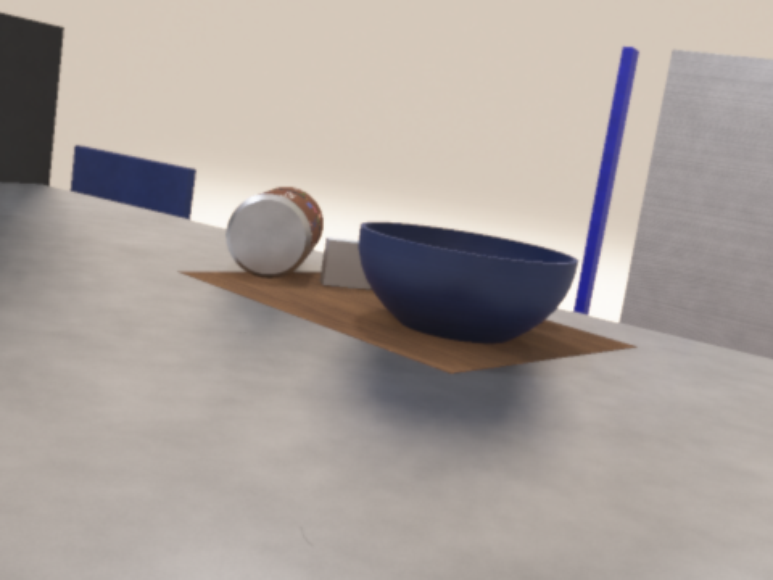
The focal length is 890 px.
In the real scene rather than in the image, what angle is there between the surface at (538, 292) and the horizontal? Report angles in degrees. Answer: 75 deg.
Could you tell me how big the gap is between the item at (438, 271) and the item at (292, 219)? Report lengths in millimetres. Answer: 69mm.
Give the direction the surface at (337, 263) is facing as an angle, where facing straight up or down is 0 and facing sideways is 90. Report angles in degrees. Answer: 90 deg.
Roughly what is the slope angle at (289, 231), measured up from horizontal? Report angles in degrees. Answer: 90 deg.
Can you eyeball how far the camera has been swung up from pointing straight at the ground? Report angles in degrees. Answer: 80 deg.
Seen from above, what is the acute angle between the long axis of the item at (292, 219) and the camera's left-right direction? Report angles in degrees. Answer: 89 deg.
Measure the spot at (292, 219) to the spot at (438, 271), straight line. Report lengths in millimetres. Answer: 188mm.
